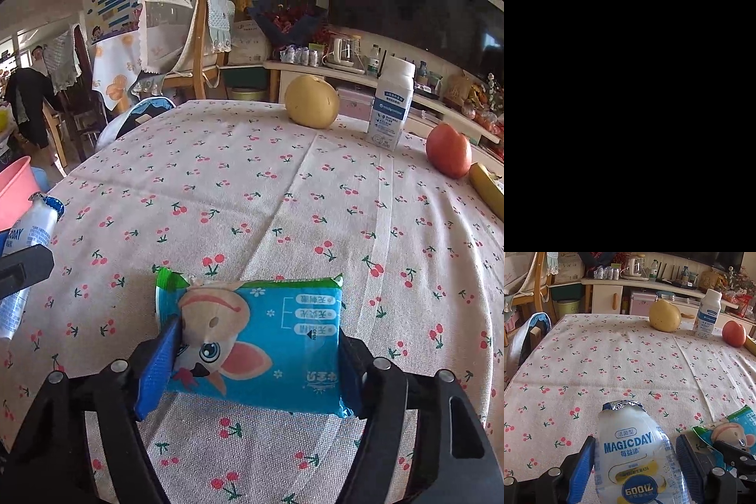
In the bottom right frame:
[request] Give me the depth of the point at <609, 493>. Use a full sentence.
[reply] Relative to the camera, the point at <609, 493> sits at a depth of 3.1 in.
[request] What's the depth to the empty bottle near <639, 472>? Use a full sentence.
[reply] Looking through the camera, the empty bottle near <639, 472> is about 3.4 in away.
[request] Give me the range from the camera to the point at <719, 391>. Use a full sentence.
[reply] By my estimate, the point at <719, 391> is 9.7 in from the camera.
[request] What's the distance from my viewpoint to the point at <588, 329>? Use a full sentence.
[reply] The photo places the point at <588, 329> at a depth of 14.6 in.
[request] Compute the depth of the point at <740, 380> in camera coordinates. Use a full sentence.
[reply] By my estimate, the point at <740, 380> is 11.1 in from the camera.
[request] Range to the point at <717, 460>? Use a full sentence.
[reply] The point at <717, 460> lies at roughly 5.8 in from the camera.
